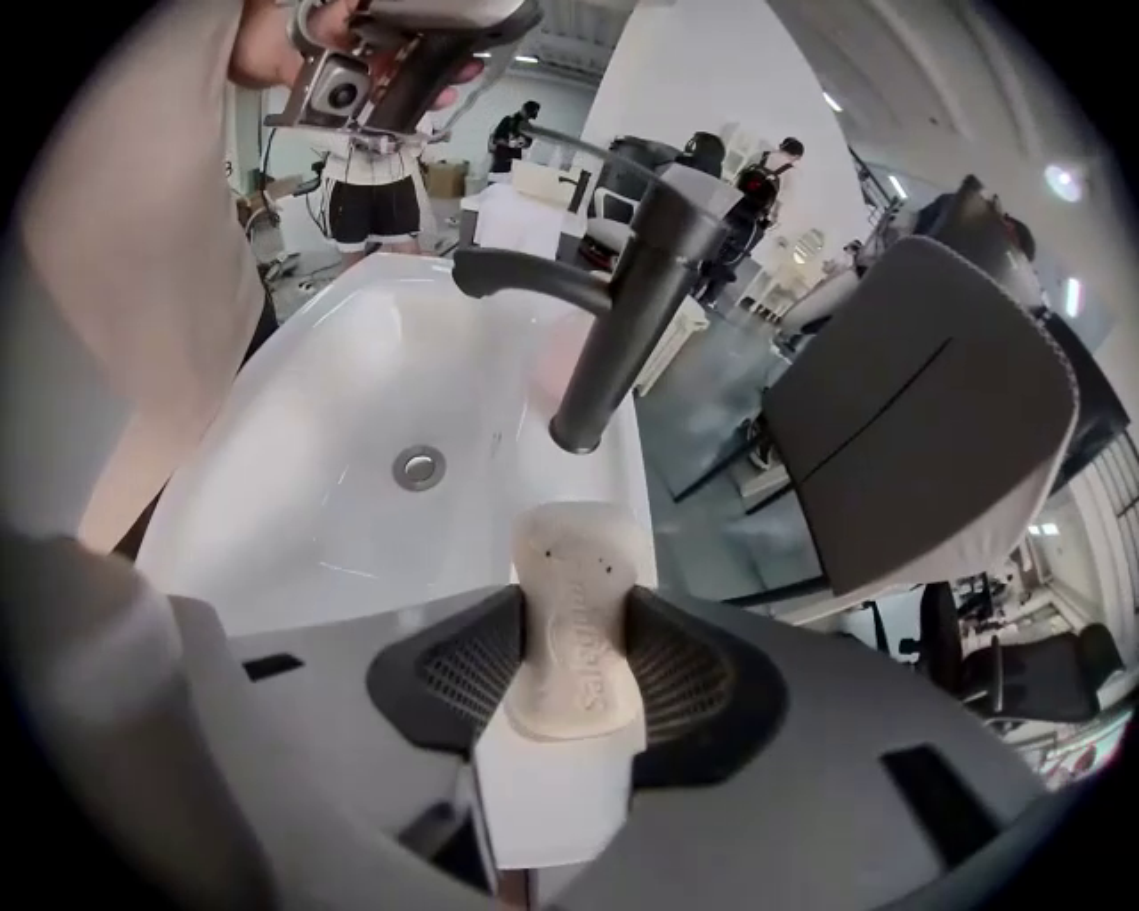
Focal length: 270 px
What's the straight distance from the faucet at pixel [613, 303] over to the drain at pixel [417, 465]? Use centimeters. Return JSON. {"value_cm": 26.5}
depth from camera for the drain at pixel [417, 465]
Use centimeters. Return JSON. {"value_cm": 28.0}
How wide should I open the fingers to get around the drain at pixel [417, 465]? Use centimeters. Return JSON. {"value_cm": 5.6}
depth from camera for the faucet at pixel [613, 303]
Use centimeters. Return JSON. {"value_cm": 13.0}
